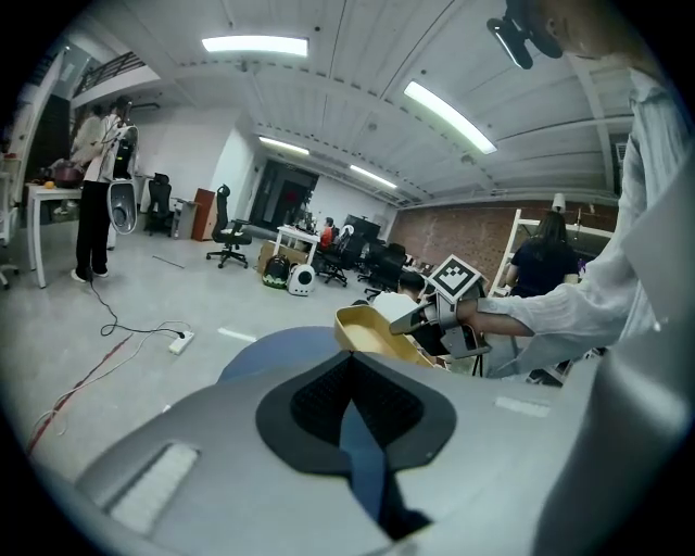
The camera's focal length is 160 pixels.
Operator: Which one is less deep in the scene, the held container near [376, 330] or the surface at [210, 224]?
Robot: the held container near [376, 330]
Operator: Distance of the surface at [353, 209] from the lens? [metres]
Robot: 4.81 metres
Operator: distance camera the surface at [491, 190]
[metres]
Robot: 2.20 metres
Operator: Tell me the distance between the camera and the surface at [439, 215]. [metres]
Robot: 3.50 metres
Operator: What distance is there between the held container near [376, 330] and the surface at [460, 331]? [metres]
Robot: 0.18 metres
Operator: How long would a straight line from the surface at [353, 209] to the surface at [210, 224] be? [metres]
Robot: 3.75 metres
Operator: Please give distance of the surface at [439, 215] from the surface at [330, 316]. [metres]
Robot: 3.42 metres
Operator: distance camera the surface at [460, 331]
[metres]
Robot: 0.21 metres
